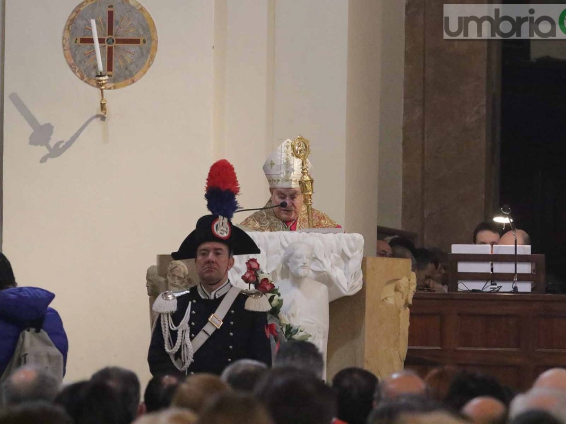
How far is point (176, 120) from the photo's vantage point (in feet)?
57.3

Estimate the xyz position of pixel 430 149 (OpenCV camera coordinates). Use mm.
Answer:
(1635, -691, 24960)

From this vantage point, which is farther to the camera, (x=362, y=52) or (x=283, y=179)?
(x=362, y=52)

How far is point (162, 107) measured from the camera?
17490mm

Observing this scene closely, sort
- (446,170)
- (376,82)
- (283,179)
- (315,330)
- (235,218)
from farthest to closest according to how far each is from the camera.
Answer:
(446,170) > (376,82) > (235,218) > (283,179) > (315,330)

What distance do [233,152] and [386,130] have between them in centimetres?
728

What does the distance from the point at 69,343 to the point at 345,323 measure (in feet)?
16.4

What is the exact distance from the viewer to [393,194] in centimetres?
2493

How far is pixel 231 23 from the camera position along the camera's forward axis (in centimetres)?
1799

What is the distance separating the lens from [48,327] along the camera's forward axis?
10.7 meters

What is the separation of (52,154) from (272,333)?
644 centimetres

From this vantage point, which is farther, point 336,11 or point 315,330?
point 336,11

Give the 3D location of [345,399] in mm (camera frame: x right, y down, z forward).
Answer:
(199, 597, 7167)

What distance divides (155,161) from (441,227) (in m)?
7.66

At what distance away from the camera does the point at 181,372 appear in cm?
1016

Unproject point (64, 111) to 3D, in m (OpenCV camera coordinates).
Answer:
(-1.69, -0.78, 17.45)

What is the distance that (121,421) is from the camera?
654cm

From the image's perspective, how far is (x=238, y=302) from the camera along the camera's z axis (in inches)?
418

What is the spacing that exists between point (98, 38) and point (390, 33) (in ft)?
25.3

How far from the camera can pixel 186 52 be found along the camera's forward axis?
57.4 feet

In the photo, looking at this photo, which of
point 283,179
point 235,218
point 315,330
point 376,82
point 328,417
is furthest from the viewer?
point 376,82

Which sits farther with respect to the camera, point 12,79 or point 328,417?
point 12,79

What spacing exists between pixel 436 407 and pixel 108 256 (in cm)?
1187
